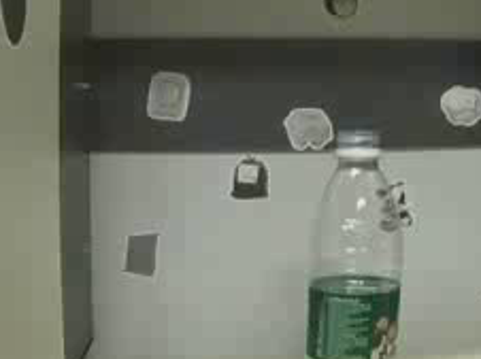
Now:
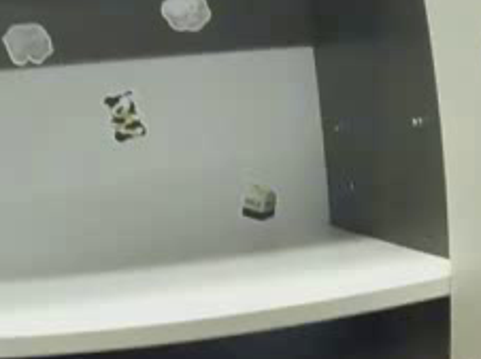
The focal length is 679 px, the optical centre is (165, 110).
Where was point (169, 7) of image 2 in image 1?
[447, 100]
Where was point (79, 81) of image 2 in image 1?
[352, 168]
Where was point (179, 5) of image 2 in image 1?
[457, 99]
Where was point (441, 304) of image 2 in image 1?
out of view
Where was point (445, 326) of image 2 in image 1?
out of view
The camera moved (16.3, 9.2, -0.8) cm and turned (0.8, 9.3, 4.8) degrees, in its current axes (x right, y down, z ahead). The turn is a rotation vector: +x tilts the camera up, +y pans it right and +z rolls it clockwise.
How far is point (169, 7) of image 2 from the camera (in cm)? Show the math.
Match in image 1: (447, 100)
Lens distortion: too large to triangulate
Estimated depth ≈ 65.0 cm
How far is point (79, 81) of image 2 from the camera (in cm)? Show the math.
Match in image 1: (352, 168)
Lens distortion: too large to triangulate
Estimated depth ≈ 63.4 cm
